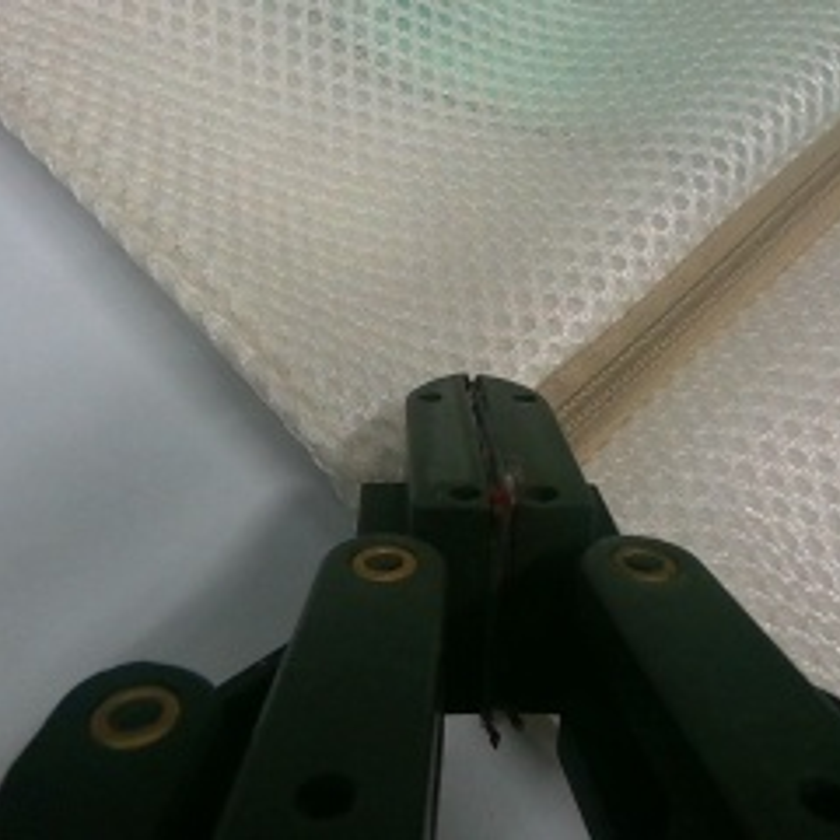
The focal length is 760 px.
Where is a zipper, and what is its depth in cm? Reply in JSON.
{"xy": [782, 218], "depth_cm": 13.1}
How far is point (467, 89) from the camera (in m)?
0.143
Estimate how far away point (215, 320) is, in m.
0.116
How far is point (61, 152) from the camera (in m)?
0.125
